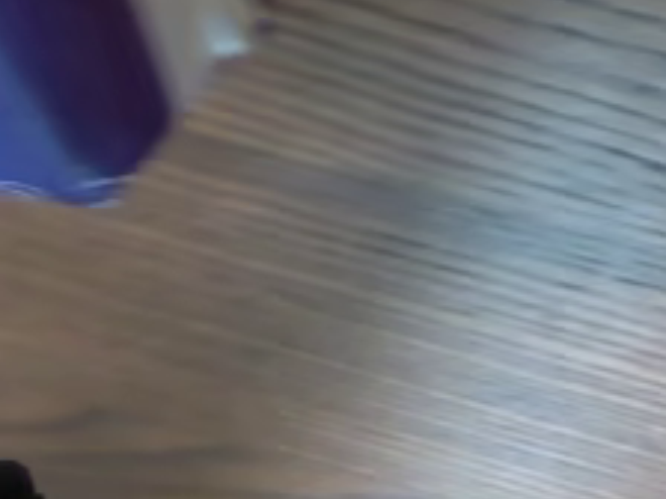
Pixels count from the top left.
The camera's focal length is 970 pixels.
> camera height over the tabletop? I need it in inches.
Approx. 5 inches
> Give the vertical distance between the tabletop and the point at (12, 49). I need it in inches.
Approx. 2 inches
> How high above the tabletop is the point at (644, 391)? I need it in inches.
Approx. 0 inches
